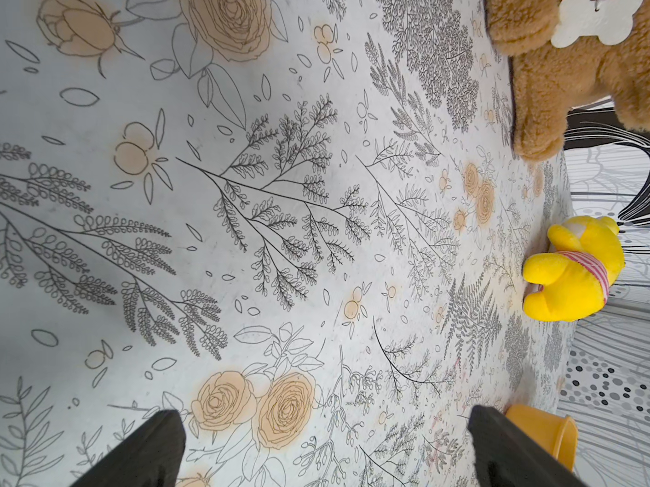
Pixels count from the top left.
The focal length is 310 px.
Point (180,342) has a depth from the camera of 126mm.
Point (78,288) sits 102mm from the camera.
As for point (631,95) and point (310,280), the farther away is point (631,95).
Point (81,374) is at a depth of 105mm.
From where the picture was taken, point (152,457) is about 80mm away.
The estimated distance from point (180,342) to point (298,389) is 75mm.
